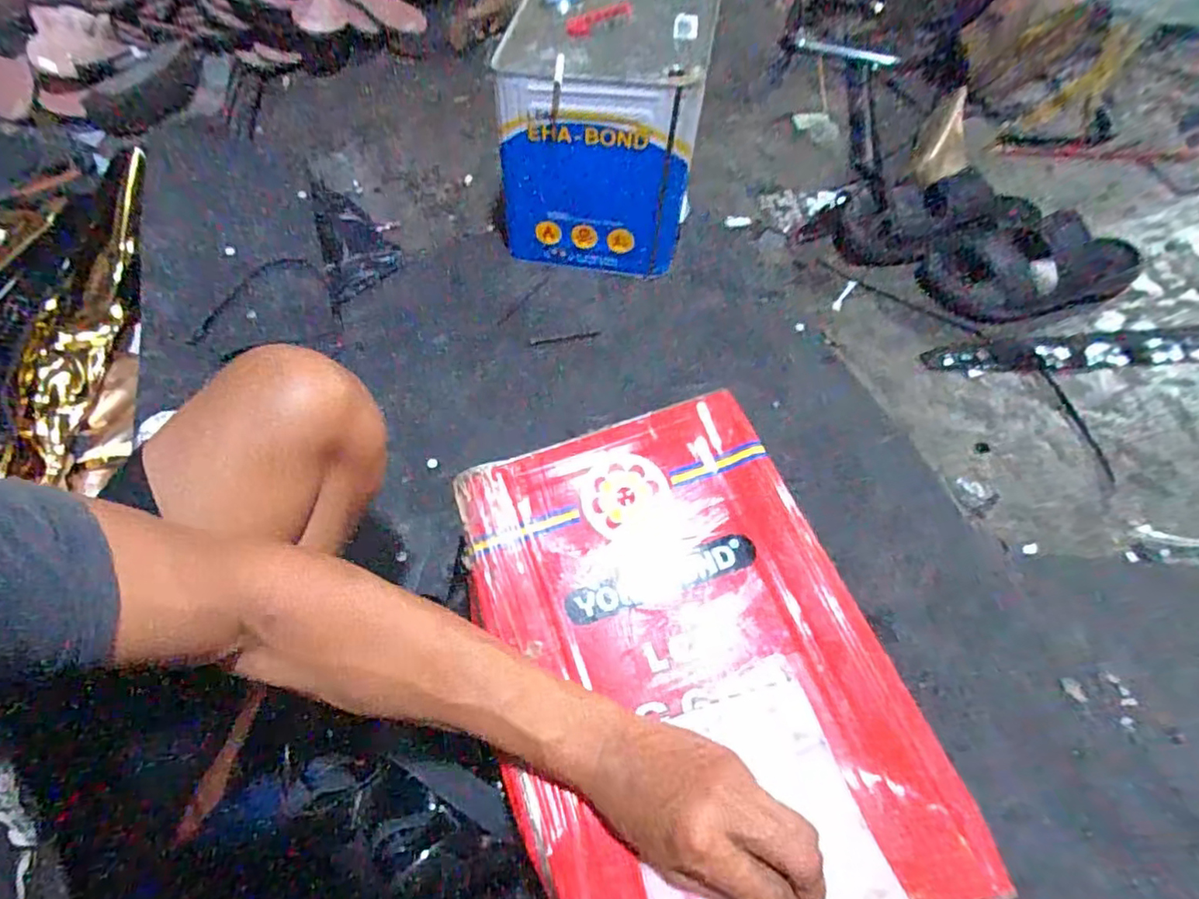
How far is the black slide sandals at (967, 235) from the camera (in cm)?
80.8
